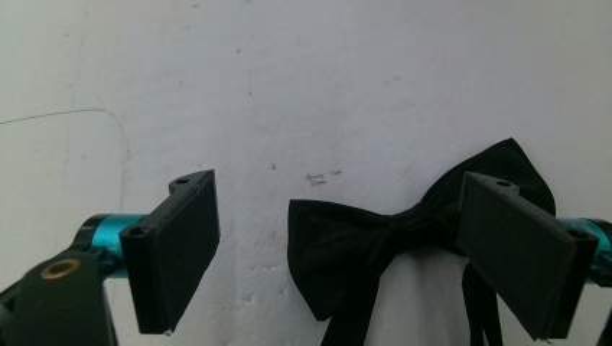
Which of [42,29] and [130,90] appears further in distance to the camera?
[42,29]

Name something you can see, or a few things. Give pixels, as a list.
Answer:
- bow tie (374, 238)

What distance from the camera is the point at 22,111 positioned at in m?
0.187

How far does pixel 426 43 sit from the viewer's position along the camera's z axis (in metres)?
0.149

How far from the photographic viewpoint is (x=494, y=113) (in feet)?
0.444

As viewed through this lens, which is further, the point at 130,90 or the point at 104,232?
the point at 130,90

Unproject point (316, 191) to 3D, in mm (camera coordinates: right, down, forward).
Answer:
(5, 8, 142)

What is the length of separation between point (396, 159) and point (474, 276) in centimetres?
5.5

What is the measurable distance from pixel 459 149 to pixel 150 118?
15.5cm

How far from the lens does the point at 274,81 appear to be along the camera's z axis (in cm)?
15.9

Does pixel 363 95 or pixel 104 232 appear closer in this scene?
pixel 104 232

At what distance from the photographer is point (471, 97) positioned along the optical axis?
0.456 feet

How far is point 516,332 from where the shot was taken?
0.110 m

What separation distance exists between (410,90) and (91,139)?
0.171 meters

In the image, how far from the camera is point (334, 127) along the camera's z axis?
0.484 ft

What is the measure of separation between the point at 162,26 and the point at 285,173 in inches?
4.70

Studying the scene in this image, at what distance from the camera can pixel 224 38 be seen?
17.2 centimetres

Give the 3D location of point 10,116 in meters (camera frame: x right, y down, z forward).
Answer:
(-0.178, -0.034, 0.188)
